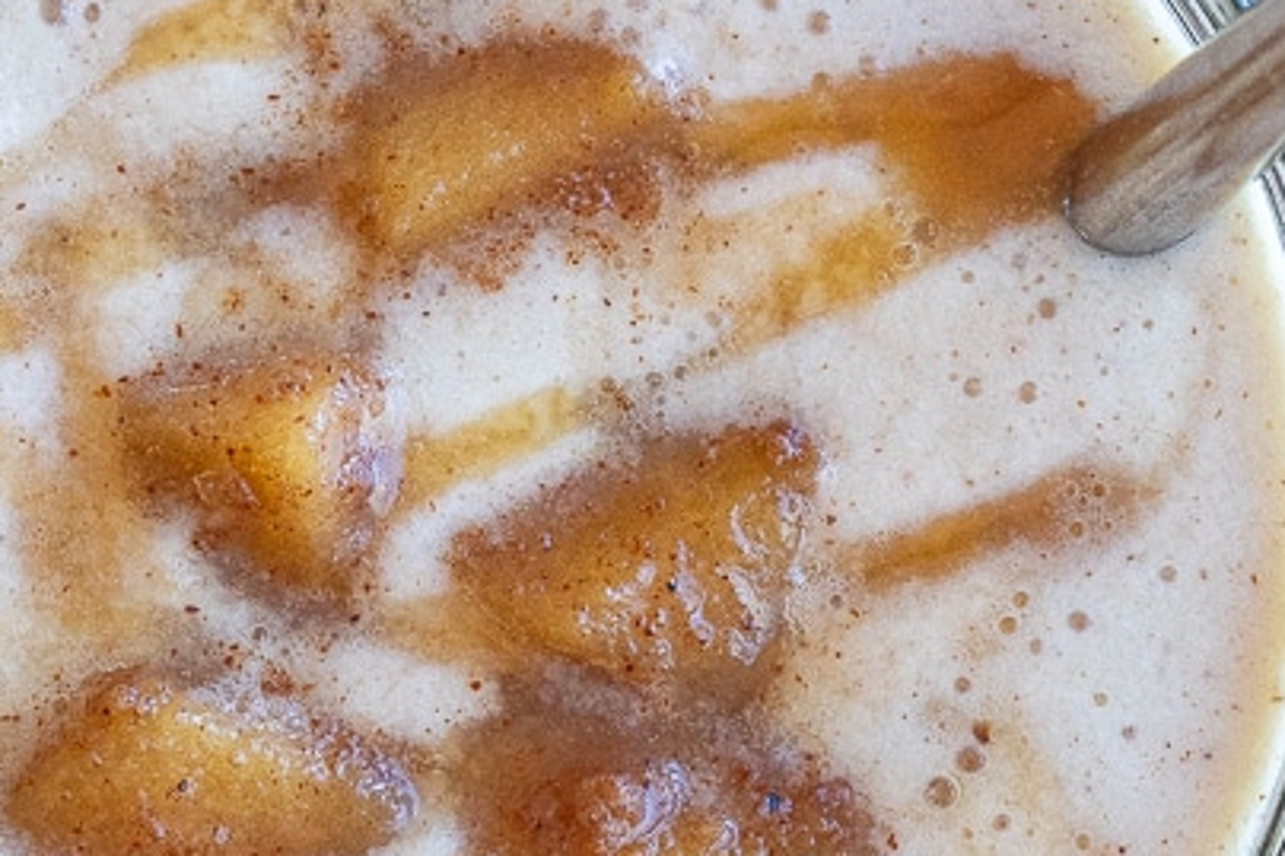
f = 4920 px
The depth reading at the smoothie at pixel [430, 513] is 8.1 inches.
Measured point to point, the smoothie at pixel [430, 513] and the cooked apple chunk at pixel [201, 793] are 0.6 inches apart.
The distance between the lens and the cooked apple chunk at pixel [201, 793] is 8.1 inches.
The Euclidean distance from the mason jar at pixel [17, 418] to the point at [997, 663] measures 1.7 inches.
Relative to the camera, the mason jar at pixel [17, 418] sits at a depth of 8.2 inches.
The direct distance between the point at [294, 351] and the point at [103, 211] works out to 0.4 inches.
